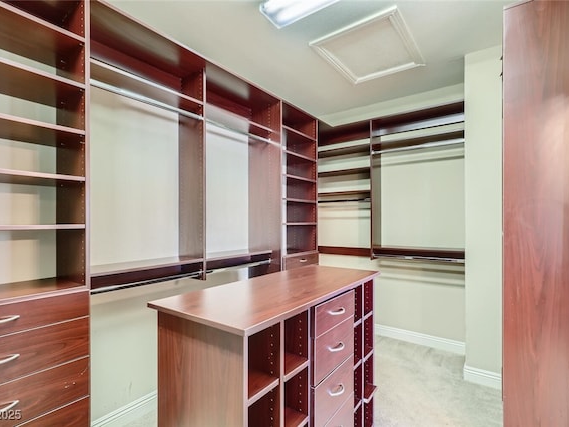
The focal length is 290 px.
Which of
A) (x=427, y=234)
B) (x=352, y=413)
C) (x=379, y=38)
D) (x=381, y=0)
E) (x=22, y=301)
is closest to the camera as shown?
(x=22, y=301)

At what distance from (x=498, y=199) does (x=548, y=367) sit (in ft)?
4.84

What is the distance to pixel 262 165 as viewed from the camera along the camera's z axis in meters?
2.81

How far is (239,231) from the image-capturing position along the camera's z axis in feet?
9.30

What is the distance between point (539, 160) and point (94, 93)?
2.54 metres

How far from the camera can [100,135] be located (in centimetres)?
188

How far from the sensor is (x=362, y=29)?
205 centimetres

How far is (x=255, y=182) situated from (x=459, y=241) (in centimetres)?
220

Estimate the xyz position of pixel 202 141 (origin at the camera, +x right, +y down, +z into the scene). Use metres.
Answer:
(-0.60, -0.53, 2.10)

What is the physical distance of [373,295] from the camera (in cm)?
182

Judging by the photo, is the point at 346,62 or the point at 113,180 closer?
the point at 113,180

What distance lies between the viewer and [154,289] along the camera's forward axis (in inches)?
84.3

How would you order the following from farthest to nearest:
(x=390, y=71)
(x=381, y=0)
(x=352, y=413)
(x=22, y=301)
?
1. (x=390, y=71)
2. (x=381, y=0)
3. (x=352, y=413)
4. (x=22, y=301)

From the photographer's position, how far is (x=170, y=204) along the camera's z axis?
226cm

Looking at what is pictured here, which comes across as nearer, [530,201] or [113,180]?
[530,201]

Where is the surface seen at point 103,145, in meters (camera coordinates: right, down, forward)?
(-1.20, -0.45, 1.89)

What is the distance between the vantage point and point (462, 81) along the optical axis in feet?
9.62

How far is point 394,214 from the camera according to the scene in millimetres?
3366

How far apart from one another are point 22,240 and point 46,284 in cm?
32

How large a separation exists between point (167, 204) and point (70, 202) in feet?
2.47

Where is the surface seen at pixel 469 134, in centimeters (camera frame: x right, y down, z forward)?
(162, -69, 250)

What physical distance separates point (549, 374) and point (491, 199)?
1.50m

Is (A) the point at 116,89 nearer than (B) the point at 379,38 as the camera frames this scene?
Yes
